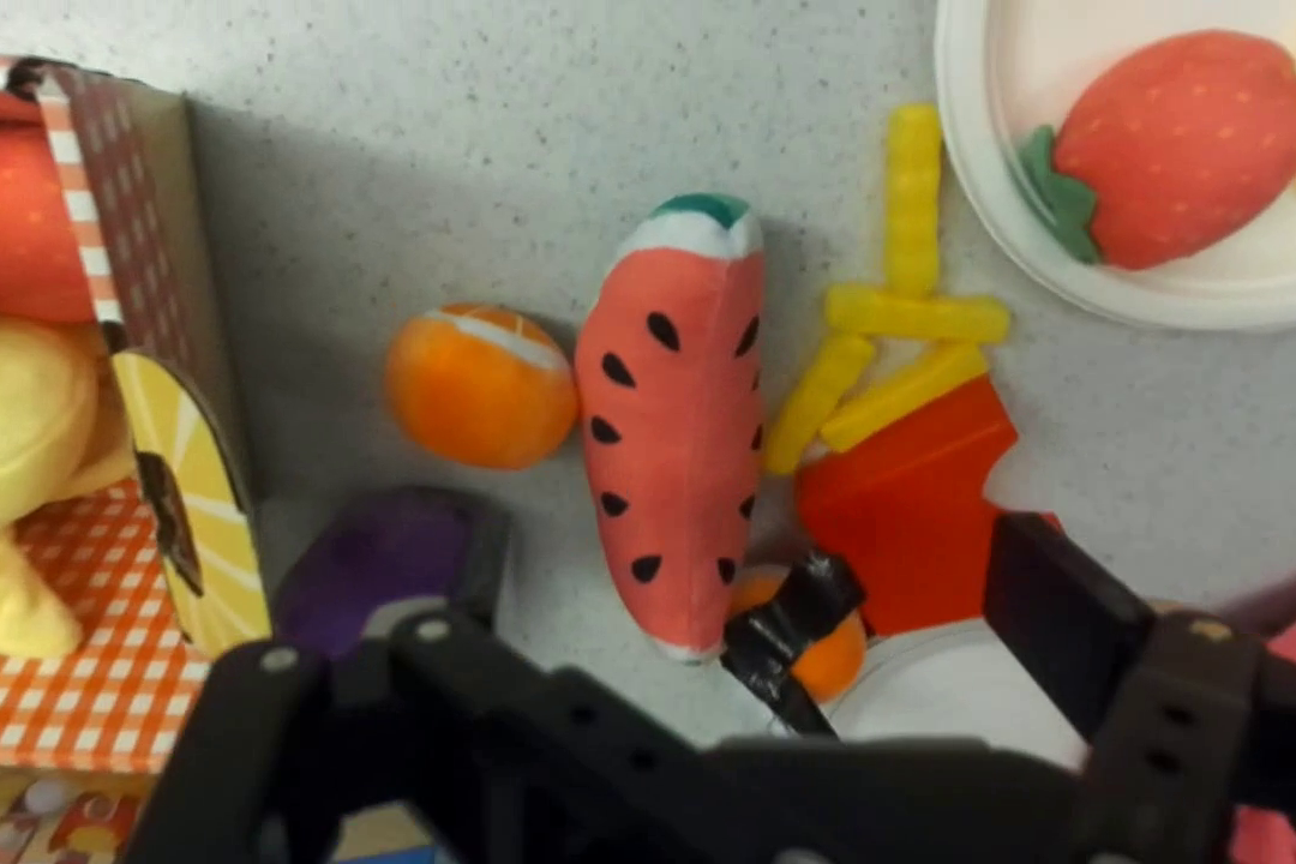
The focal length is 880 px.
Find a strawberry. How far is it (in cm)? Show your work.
Pixel: (1193, 144)
Opposite edges: (1136, 50), (1240, 229)
Size in the image = √((1240 − 1136)² + (229 − 50)²) = 207 px
Real size ≈ 4.6 cm
Distance = focal length × real size ÷ size in the image = 880 × 4.6 ÷ 207 = 19.6 cm
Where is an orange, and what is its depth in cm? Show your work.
Pixel: (484, 387)
Opposite edges: (384, 376), (576, 395)
Size in the image = √((576 − 384)² + (395 − 376)²) = 193 px
Real size ≈ 5.3 cm
Distance = focal length × real size ÷ size in the image = 880 × 5.3 ÷ 193 = 24.2 cm
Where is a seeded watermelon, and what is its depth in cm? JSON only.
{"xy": [676, 421], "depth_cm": 23.5}
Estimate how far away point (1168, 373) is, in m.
0.27
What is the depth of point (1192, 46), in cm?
19.2
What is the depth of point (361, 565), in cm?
26.6
